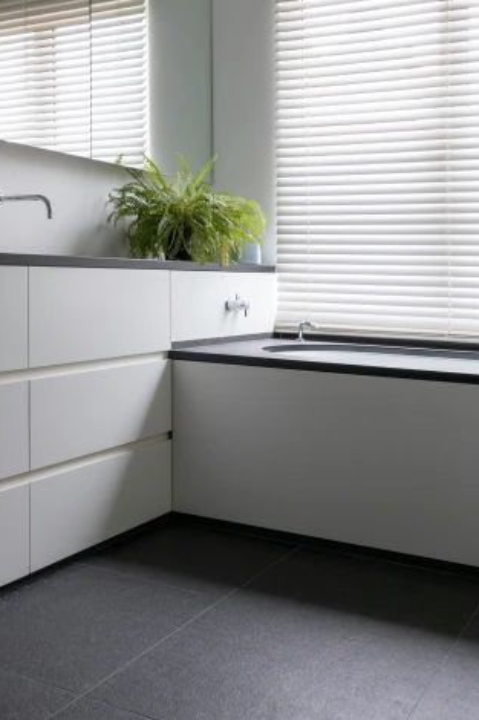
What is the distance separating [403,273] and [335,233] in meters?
0.35

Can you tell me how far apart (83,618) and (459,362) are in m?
1.58

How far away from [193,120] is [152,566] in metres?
2.03

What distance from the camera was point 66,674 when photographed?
1.88 m

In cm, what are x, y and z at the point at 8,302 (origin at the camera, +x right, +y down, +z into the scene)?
(-62, -16, 224)

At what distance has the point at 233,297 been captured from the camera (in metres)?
3.36

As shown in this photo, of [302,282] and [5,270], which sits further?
[302,282]

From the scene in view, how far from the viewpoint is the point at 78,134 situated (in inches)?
119

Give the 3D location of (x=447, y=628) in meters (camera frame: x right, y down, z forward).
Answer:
(0.53, 0.68, 2.15)

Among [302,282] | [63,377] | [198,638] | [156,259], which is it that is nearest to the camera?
[198,638]

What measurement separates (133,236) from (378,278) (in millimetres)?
1037

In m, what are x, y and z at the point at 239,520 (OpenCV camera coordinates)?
(0.00, 0.54, 2.86)

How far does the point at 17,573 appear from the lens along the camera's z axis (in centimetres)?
234

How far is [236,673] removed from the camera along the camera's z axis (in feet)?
6.25

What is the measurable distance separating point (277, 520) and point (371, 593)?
491 millimetres

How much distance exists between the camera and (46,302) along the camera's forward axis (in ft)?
7.77

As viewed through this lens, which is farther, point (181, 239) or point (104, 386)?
point (181, 239)

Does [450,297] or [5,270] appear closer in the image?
[5,270]

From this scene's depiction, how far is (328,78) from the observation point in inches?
139

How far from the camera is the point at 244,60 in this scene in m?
3.74

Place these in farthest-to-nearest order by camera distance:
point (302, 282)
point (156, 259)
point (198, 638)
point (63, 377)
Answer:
point (302, 282) → point (156, 259) → point (63, 377) → point (198, 638)

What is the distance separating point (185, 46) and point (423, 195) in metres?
1.23

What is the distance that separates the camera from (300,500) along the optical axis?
2.73 m
